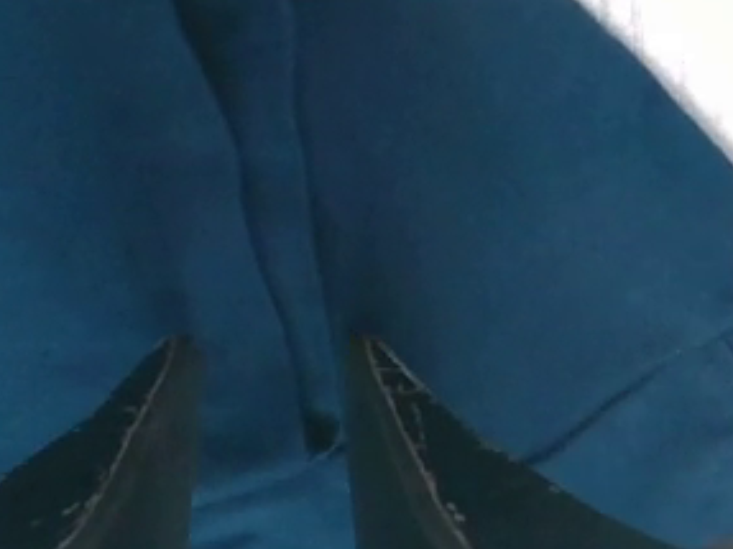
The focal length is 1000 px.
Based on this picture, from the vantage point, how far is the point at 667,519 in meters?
0.176

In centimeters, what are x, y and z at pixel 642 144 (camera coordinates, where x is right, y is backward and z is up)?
(3.6, -13.6, 1.7)

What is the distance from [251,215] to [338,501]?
5.8cm

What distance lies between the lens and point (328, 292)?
0.486 feet

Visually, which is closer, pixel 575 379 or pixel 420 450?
pixel 420 450

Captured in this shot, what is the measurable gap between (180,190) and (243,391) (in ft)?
0.119

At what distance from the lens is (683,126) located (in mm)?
135

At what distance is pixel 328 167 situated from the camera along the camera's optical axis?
0.452 feet

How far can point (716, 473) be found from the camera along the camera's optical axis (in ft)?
0.562

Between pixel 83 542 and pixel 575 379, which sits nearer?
pixel 83 542

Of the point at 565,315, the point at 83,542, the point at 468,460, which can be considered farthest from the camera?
the point at 565,315

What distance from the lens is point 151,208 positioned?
139 millimetres

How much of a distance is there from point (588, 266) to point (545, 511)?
0.069 meters

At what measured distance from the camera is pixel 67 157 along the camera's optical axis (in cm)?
13.4

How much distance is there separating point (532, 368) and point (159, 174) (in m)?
0.064

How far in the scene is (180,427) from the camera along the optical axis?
0.388 feet

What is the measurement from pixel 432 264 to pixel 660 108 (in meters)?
0.037

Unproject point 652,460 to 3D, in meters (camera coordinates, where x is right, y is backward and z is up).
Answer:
(0.046, -0.168, -0.030)

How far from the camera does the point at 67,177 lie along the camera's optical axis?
0.445 feet

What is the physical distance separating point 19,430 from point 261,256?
0.053 meters

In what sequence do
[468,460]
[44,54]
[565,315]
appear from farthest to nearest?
[565,315] > [44,54] > [468,460]

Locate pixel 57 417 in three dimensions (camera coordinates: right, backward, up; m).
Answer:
(-0.050, -0.159, -0.023)

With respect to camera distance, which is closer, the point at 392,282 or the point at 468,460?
the point at 468,460
